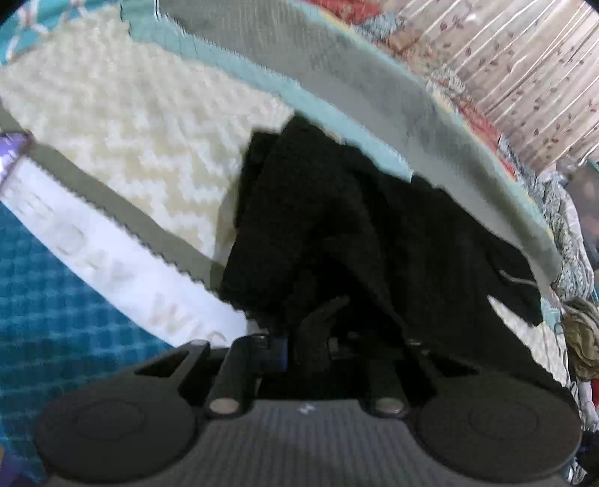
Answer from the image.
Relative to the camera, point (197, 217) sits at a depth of 17.0 centimetres.
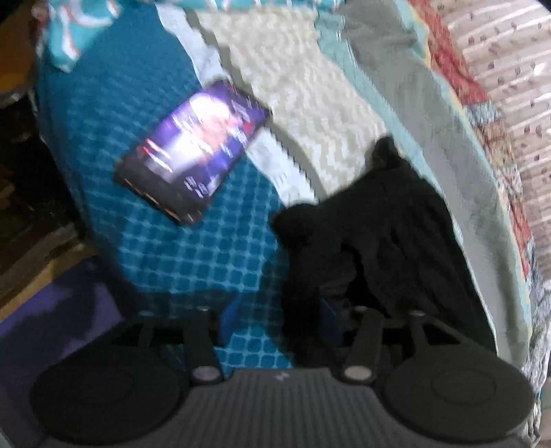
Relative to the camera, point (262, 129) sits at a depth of 23.8 centimetres.
